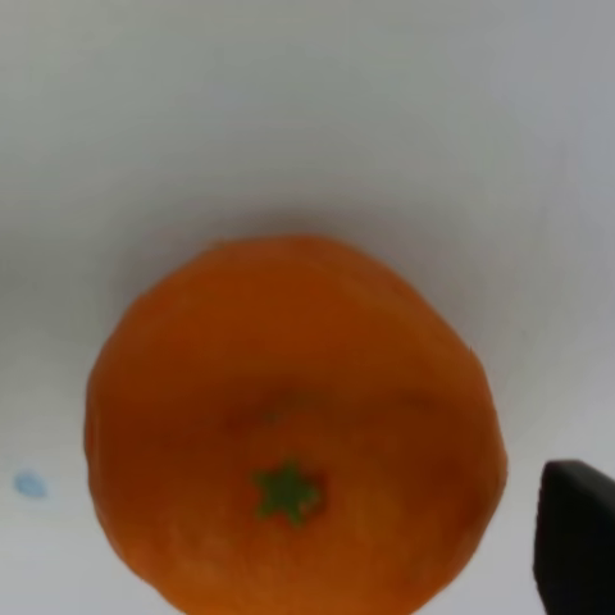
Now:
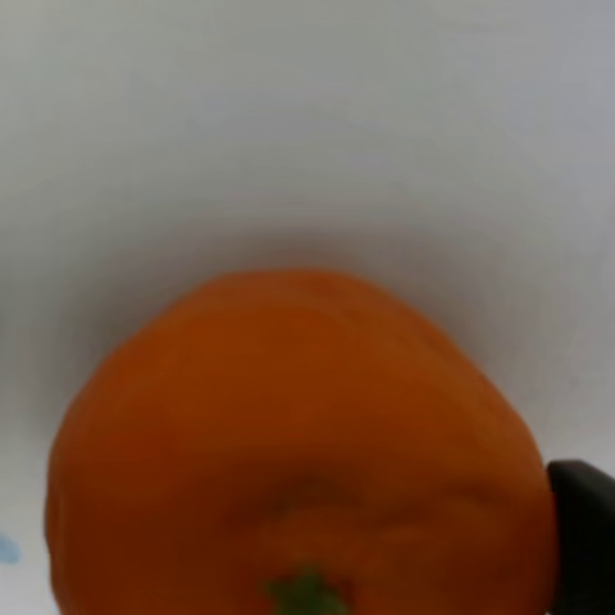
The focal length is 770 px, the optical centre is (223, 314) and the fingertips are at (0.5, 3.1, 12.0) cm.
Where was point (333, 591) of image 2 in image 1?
[309, 482]
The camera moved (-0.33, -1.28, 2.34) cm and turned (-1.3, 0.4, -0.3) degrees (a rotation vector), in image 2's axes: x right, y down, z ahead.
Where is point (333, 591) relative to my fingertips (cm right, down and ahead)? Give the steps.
Match in image 1: (309, 482)
Lens distortion: small
Corrected for the turn = (309, 482) rotated by (1.3, -0.4, 0.3) degrees = (302, 464)
Parallax in y = 464 - 591 = -127 px
Pixels from centre = 464 - 314 = 150 px
Depth = (focal length * move down - pixels from centre * move ahead) / parallax = (770 * (-1.28) - 150 * 2.34) / (-127) = (-985.6 - 351) / (-127) = -1336.6 / (-127) = 10.5 cm
Right of the camera = (x - centre x) * depth / focal length = (333 - 223) * 10.5 / 770 = 1.5 cm
Down from the camera = (y - centre y) * depth / focal length = (591 - 314) * 10.5 / 770 = 3.8 cm
From the fingertips = (right, down, depth) - fingertips = (1.5, 3.8, 10.5) - (0.5, 3.1, 12.0) = (1.0, 0.7, -1.5) cm
Between the fingers? yes
